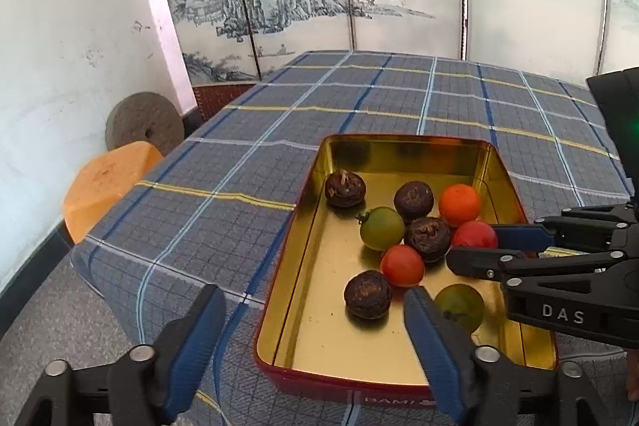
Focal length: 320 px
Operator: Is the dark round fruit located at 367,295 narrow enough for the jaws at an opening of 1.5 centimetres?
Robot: no
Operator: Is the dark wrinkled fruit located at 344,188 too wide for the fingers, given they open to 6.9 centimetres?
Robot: no
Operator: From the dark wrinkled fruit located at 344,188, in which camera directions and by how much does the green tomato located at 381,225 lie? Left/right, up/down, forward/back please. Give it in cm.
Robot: right 2.4 centimetres, then down 3.1 centimetres, then back 5.0 centimetres
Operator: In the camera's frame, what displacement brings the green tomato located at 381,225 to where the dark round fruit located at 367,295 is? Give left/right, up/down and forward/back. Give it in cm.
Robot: left 1.6 centimetres, then down 4.5 centimetres, then back 3.5 centimetres
